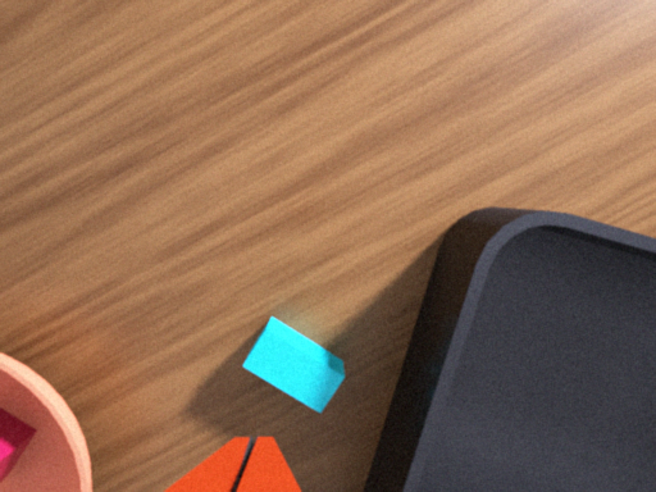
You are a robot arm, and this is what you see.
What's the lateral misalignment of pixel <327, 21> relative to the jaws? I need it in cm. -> right 1.9 cm
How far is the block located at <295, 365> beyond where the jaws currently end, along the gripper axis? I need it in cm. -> 10.3 cm
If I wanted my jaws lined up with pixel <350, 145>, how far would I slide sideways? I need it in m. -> right 0.031 m
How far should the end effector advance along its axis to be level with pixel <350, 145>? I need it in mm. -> 126 mm
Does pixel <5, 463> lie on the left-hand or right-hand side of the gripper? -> left
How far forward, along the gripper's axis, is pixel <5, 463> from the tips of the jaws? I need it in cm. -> 10.2 cm
